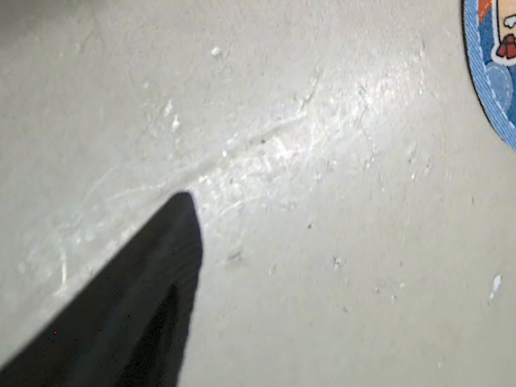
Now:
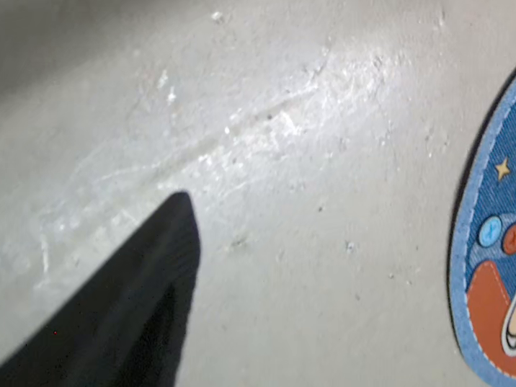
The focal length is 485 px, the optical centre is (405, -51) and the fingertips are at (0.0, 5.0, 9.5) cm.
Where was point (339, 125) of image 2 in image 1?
[326, 149]
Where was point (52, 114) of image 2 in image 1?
[72, 139]
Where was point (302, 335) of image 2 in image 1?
[293, 344]
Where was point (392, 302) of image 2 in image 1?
[378, 315]
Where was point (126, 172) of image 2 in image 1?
[135, 191]
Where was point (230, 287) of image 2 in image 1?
[226, 298]
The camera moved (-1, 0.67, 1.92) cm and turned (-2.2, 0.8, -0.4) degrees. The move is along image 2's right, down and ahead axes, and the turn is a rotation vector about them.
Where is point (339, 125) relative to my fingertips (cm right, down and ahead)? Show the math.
Match in image 1: (326, 149)
Lens distortion: small
Corrected for the turn = (326, 149) rotated by (2.2, -0.8, 0.4) degrees = (319, 127)
Parallax in x = 319 - 339 = -20 px
Pixels from centre = 319 - 405 = -86 px
Depth = (focal length * move right - pixels from centre * move ahead) / parallax = (485 * (-1) - (-86) * 1.92) / (-20) = (-485 - (-165.12)) / (-20) = -319.88 / (-20) = 16.0 cm
Right of the camera: about -2.2 cm
Down from the camera: about 5.5 cm
From the fingertips = (right, down, depth) - fingertips = (-2.2, 5.5, 16.0) - (0.0, 5.0, 9.5) = (-2.2, 0.5, 6.5) cm
Between the fingers? no
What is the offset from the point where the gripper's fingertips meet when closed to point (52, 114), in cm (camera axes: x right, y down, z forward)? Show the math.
Match in image 1: (72, 139)
Lens distortion: small
Corrected for the turn = (72, 139) rotated by (2.2, -0.8, 0.4) degrees = (65, 117)
Parallax in x = 65 - 52 = 13 px
Pixels from centre = 65 - 405 = -340 px
Depth = (focal length * move right - pixels from centre * move ahead) / parallax = (485 * (-1) - (-340) * 1.92) / 13 = (-485 - (-652.8)) / 13 = 167.8 / 13 = 12.9 cm
Right of the camera: about -9.4 cm
Down from the camera: about 4.1 cm
From the fingertips = (right, down, depth) - fingertips = (-9.4, 4.1, 12.9) - (0.0, 5.0, 9.5) = (-9.4, -0.9, 3.4) cm
Between the fingers? no
